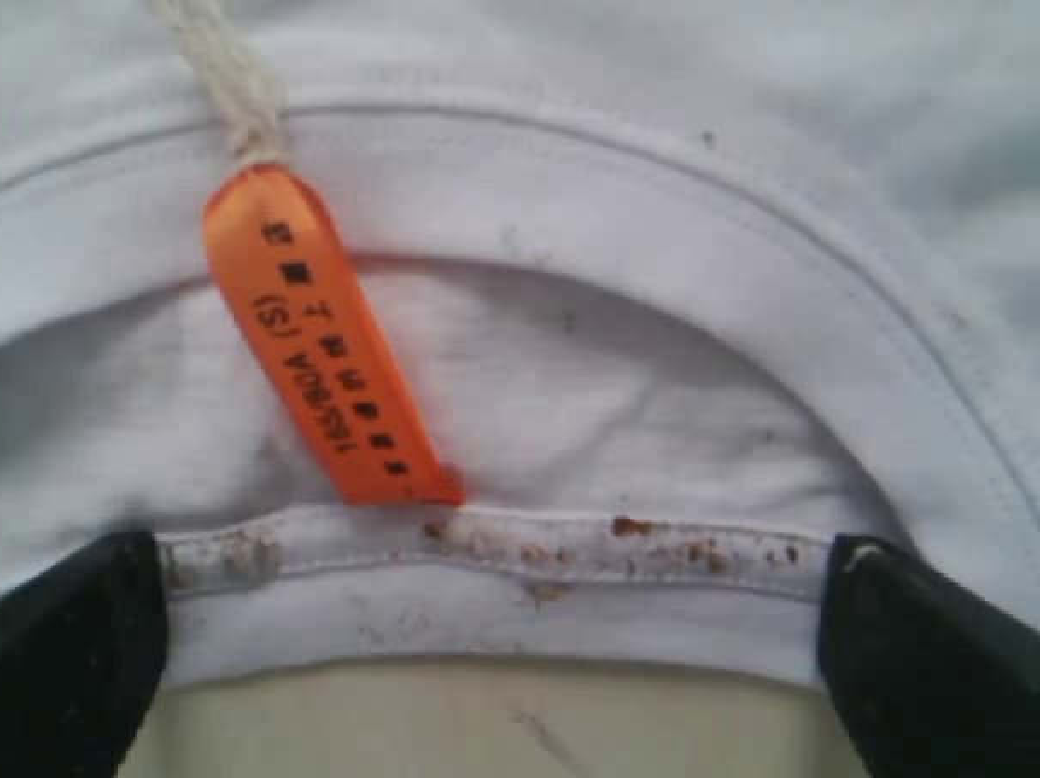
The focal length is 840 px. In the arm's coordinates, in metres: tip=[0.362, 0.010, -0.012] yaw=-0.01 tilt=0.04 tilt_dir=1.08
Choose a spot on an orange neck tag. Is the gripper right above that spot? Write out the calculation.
Orange neck tag: pixel (321, 343)
Where the gripper would land: (501, 595)
Gap right in the picture ≈ -0.020 m
Gap up in the picture ≈ 0.042 m
Picture right, in the arm's axes = (cos(yaw), sin(yaw)) = (cos(-0.01), sin(-0.01)) = (1.000, -0.010)
Picture up, in the arm's axes = (-sin(yaw), cos(yaw)) = (0.010, 1.000)
Move = gap right · picture right + gap up · picture up = -0.020 · (1.000, -0.010) + 0.042 · (0.010, 1.000) = (-0.020, 0.042) m
Target = tip + move = (0.362, 0.010) + (-0.020, 0.042) = (0.342, 0.052) m
Length of the move = √((-0.020)² + 0.042²) = 0.047 m
Lined up (within 0.02 m)? 0.047 ≥ 0.02, so no
